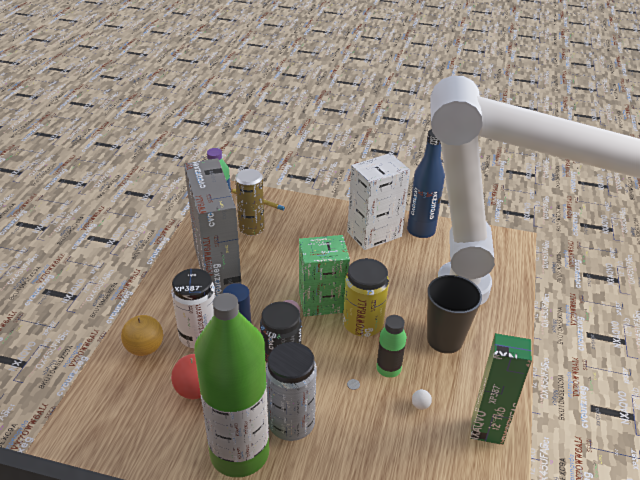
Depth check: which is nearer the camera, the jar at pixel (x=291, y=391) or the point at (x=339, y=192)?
the jar at pixel (x=291, y=391)
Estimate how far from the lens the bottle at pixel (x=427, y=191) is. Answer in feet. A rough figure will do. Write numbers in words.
four feet
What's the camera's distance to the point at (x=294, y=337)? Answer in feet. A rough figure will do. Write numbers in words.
four feet
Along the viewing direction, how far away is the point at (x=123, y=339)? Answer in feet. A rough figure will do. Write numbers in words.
four feet
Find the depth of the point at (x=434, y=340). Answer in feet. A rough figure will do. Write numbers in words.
four feet
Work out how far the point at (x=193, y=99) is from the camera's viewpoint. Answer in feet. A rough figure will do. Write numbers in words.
eleven feet
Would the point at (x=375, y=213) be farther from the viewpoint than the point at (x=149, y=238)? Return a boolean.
false
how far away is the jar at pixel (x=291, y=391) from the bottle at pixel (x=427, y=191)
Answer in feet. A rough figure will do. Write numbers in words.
two feet
